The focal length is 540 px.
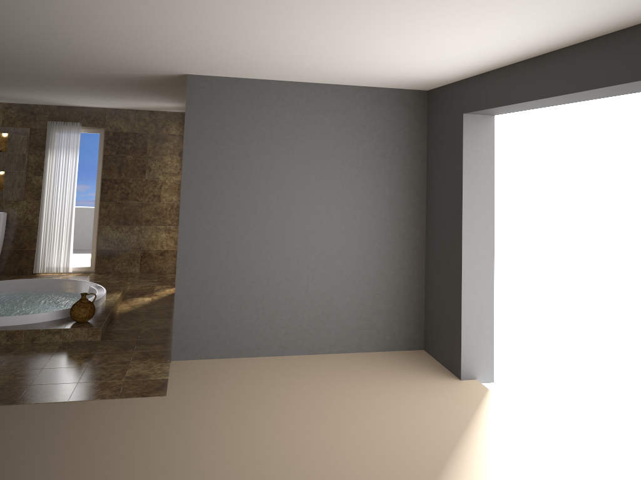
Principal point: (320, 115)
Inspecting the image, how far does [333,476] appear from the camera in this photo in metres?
2.99

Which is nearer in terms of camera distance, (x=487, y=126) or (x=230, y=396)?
(x=230, y=396)

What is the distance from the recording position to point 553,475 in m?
3.07

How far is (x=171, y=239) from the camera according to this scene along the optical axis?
27.5ft

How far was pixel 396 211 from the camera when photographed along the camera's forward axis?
17.1ft

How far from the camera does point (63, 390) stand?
399 cm

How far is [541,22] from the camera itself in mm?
2844

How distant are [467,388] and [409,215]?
5.13 ft

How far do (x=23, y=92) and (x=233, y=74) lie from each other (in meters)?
3.40

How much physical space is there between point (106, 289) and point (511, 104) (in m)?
5.32

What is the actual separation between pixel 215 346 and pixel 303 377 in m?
0.86

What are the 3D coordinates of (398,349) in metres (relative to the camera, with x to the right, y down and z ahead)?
(0.73, 2.20, 5.10)

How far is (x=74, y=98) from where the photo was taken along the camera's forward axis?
23.4 ft

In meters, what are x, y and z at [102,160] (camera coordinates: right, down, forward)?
(-3.37, 0.69, 8.36)

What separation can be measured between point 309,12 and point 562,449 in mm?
3108

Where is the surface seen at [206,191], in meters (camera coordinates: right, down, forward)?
(-1.02, 0.68, 4.84)

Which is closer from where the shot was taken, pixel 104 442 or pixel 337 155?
pixel 104 442

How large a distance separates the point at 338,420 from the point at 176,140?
566cm

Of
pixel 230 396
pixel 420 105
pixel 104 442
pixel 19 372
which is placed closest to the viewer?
pixel 104 442

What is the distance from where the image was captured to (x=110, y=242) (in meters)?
8.17

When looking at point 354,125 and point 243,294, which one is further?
point 354,125

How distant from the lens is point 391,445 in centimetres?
335

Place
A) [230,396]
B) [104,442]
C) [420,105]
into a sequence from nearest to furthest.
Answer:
[104,442]
[230,396]
[420,105]
